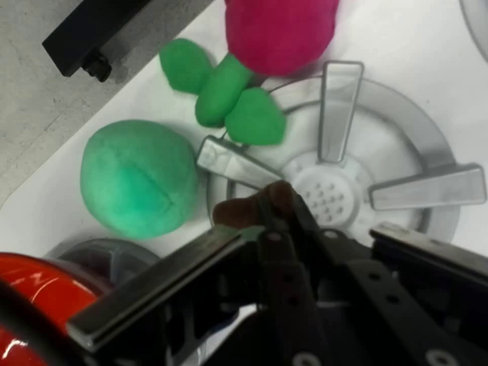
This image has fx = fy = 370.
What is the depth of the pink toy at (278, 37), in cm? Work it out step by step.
Real size ≈ 4.9 cm
Edge pixels: (226, 37), (331, 37)
Size in pixels = 331 - 226 = 105 px
Distance = focal length × real size / size in pixels = 370 × 4.9 / 105 = 17.3 cm
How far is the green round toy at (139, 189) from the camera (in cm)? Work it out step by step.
Real size ≈ 6.2 cm
Edge pixels: (139, 120), (139, 238)
Size in pixels = 238 - 120 = 118 px
Distance = focal length × real size / size in pixels = 370 × 6.2 / 118 = 19.4 cm
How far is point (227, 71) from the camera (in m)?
0.20
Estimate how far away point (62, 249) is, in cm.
27.8
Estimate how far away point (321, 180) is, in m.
0.20
